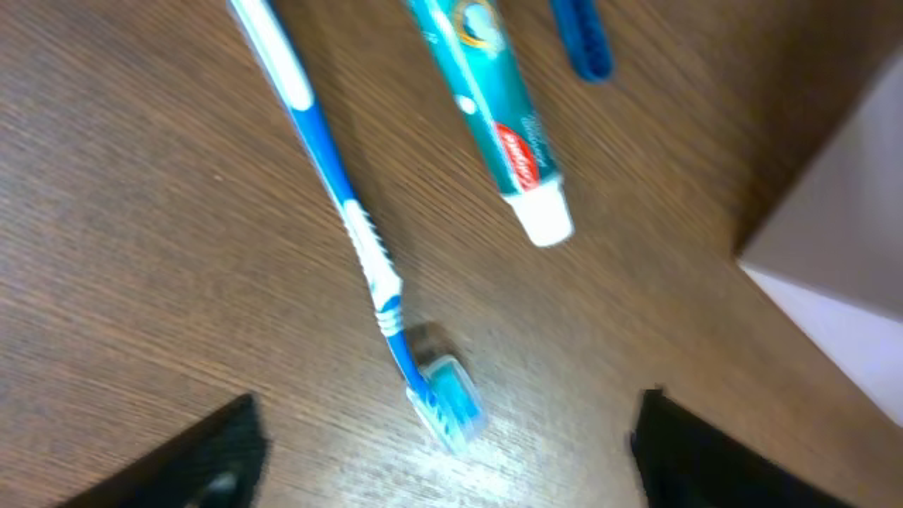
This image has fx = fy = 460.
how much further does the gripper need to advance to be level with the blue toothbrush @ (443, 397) ~7.0 centimeters.
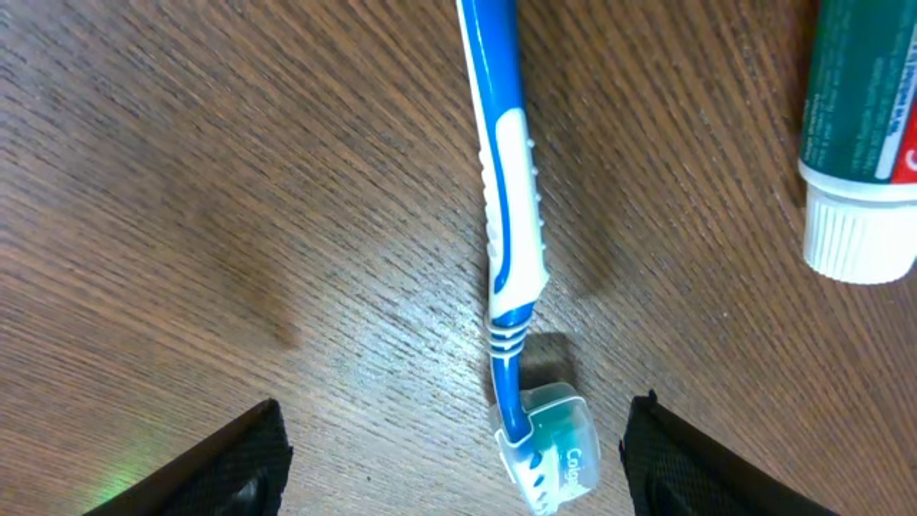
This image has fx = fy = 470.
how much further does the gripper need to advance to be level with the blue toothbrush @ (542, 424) ~1.0 centimeters.
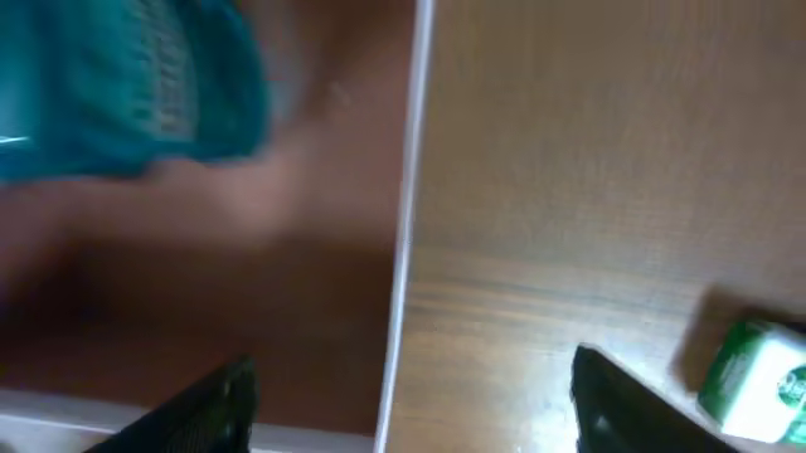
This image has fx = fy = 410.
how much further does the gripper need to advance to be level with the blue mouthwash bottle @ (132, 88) ~7.0 centimeters.
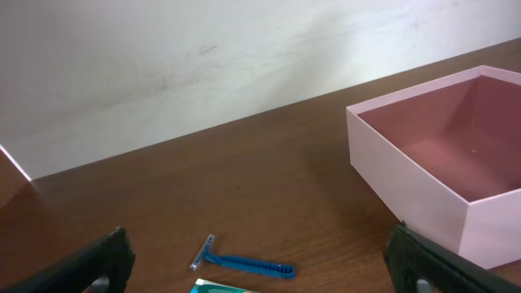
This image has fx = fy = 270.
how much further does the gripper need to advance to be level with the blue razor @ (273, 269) ~11.6 centimeters.
